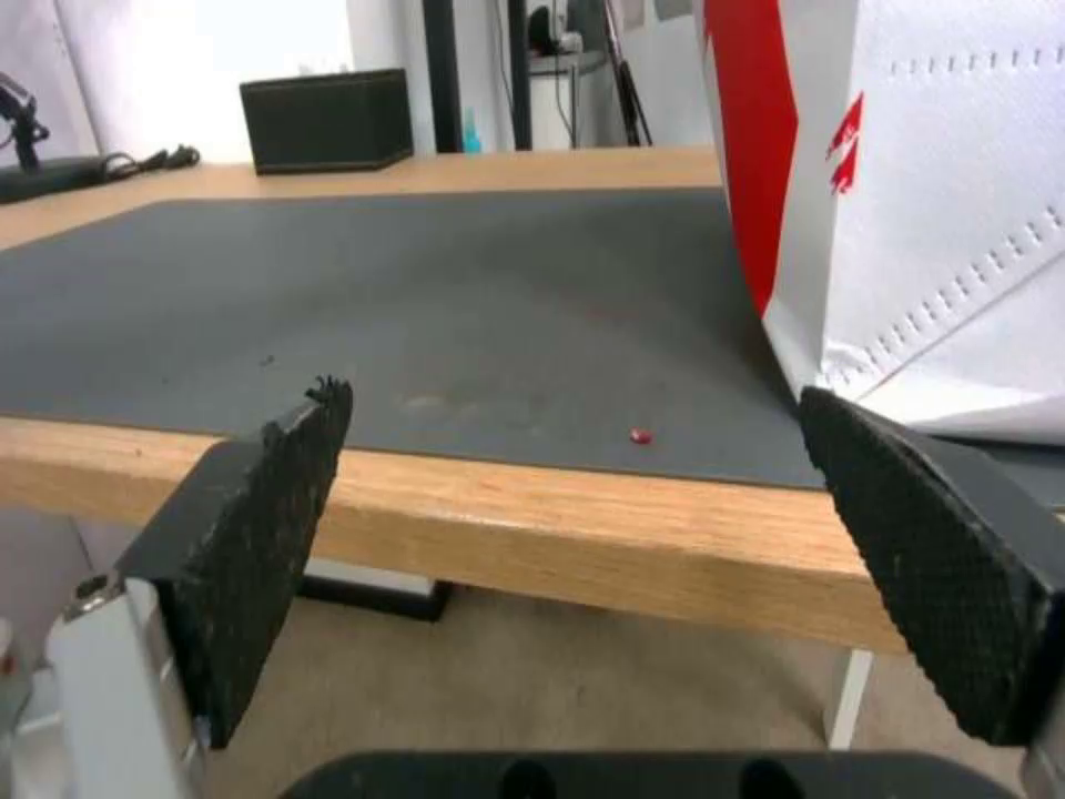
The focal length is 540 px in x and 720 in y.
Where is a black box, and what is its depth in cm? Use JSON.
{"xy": [323, 123], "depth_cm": 75.2}
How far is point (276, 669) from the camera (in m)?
1.18
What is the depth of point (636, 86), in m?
2.86
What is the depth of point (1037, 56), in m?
0.17
